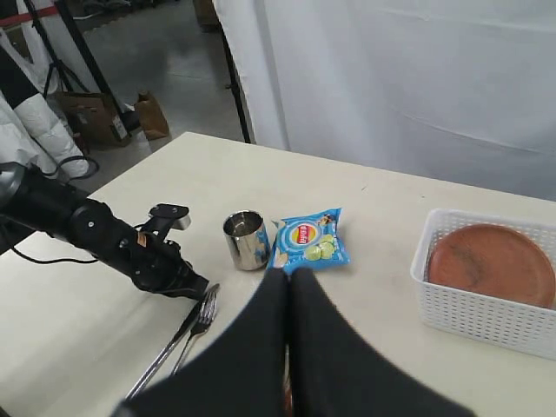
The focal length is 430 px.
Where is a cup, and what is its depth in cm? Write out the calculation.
Pixel: (248, 241)
Edge pixels: (238, 212), (258, 269)
Size in the image = √((258 - 238)² + (269 - 212)²) = 60 px
True size ≈ 10.0 cm
Distance from the camera = focal length · true size / size in the image = 430 · 10.0 / 60 = 71.7 cm
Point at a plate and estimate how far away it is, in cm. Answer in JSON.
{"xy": [491, 263], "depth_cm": 56.6}
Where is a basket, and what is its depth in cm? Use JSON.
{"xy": [486, 304], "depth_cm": 48.6}
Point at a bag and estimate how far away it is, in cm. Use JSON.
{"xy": [312, 239], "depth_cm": 68.0}
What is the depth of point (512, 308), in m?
0.471
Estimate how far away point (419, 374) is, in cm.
51.4
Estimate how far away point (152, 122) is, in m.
2.924
